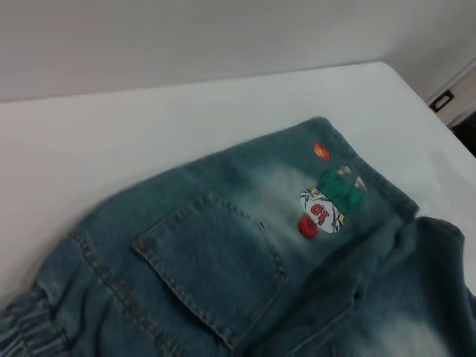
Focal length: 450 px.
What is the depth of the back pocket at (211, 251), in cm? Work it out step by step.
True size ≈ 11.6 cm
Endpoints: (175, 212), (264, 310)
Size in pixels = √((264 - 175)² + (310 - 212)²) = 132 px
Depth = focal length × true size / size in pixels = 450 × 11.6 / 132 = 39.5 cm
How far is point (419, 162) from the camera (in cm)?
69.9
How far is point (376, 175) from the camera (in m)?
0.61
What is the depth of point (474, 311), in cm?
51.7
